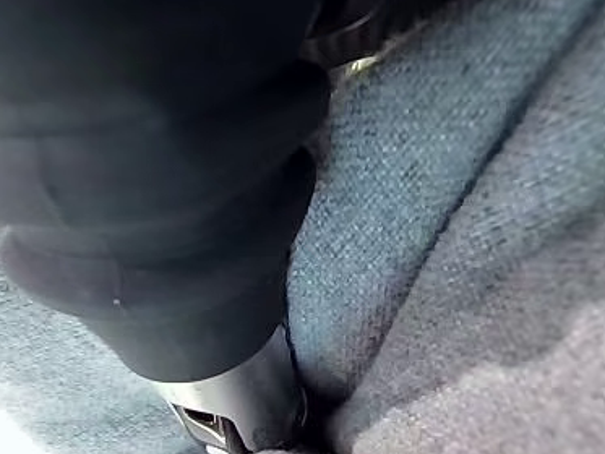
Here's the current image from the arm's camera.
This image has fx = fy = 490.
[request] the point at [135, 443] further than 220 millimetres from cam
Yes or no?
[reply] no
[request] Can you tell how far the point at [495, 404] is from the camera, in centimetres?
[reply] 5.9
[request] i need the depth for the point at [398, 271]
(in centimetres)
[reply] 6.7
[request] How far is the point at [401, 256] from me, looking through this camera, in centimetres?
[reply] 6.6
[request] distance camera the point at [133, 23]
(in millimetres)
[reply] 47
